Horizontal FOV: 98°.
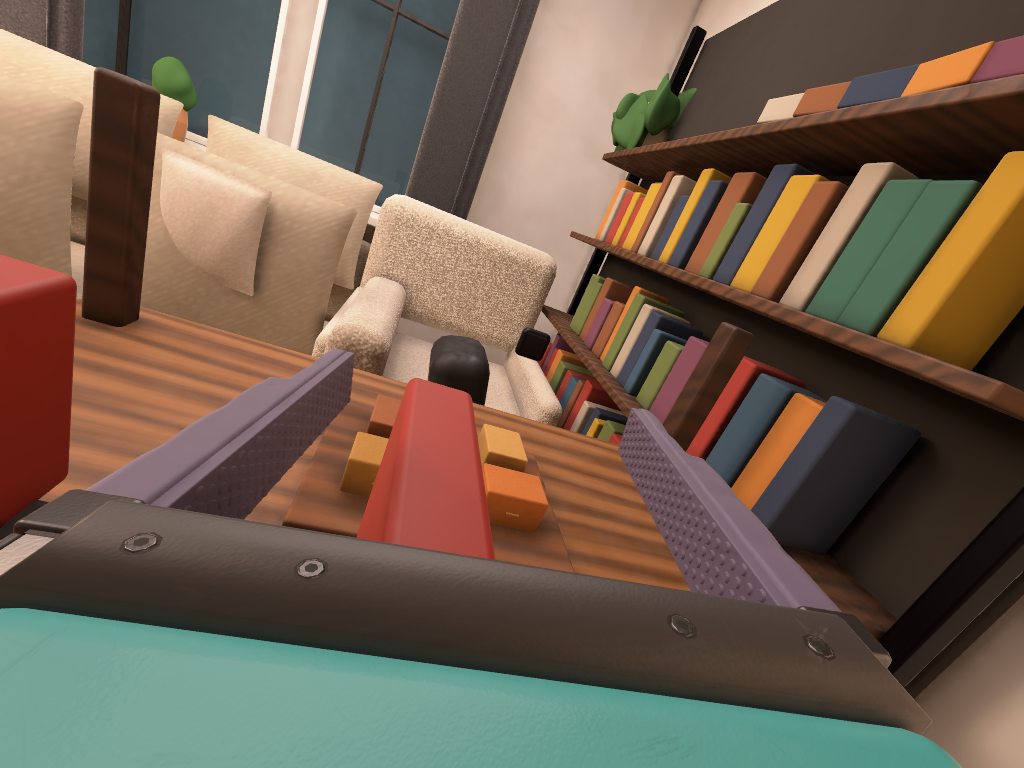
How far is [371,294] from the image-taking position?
64.65 inches

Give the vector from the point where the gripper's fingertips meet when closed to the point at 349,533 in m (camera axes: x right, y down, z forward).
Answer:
(-0.152, 0.139, 0.234)

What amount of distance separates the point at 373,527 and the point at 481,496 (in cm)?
5.6

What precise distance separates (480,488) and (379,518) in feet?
0.153

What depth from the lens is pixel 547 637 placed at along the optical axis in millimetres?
64

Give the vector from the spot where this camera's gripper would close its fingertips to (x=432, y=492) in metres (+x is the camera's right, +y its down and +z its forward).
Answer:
(-0.025, 0.037, -0.017)

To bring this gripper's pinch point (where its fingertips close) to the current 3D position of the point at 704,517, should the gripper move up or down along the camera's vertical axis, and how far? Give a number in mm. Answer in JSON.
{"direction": "down", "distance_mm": 31}

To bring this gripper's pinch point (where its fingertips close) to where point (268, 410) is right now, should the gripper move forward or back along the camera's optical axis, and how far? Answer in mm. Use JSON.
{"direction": "back", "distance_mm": 77}

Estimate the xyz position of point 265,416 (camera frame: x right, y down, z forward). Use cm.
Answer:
(-7.1, 0.9, 12.8)

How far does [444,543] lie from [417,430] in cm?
7.9

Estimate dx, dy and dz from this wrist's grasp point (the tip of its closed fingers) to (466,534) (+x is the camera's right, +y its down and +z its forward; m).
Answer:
(-0.009, 0.050, -0.032)

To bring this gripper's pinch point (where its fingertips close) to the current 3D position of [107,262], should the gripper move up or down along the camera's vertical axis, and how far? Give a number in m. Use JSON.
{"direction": "up", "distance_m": 0.173}

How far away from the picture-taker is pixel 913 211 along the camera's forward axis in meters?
0.713

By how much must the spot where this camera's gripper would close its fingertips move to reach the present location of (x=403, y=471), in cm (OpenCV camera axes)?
(-3.9, 2.9, -1.0)

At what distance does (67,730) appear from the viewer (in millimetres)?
42

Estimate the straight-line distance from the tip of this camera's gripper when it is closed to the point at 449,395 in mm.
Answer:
85

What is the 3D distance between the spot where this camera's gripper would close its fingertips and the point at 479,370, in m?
0.866

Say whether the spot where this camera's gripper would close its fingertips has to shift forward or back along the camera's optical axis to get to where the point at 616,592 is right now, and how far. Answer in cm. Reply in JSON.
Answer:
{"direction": "back", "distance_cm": 13.3}

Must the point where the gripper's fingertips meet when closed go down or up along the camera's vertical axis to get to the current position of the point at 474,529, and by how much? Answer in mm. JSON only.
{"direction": "down", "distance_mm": 50}

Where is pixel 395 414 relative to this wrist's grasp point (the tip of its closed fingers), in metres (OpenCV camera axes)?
(-0.147, 0.031, 0.386)
